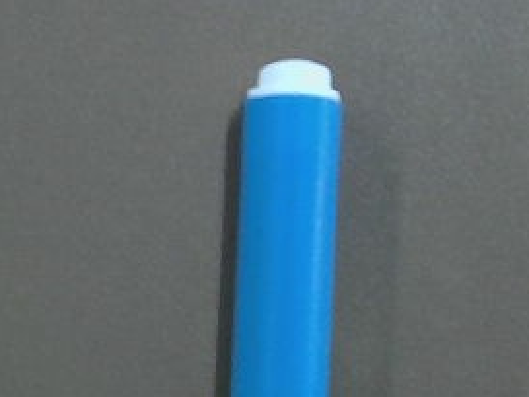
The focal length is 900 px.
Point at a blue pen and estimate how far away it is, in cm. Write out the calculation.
Position in the image: (292, 111)
Edge pixels: (234, 362), (327, 366)
Span in pixels = sqrt((327 - 234)^2 + (366 - 362)^2) = 93 px
Actual span ≈ 1.5 cm
Distance from the camera = focal length * actual span / span in pixels = 900 * 1.5 / 93 = 14.5 cm
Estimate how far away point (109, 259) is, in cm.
15.1
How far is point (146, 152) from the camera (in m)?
0.151
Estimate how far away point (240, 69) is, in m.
0.152
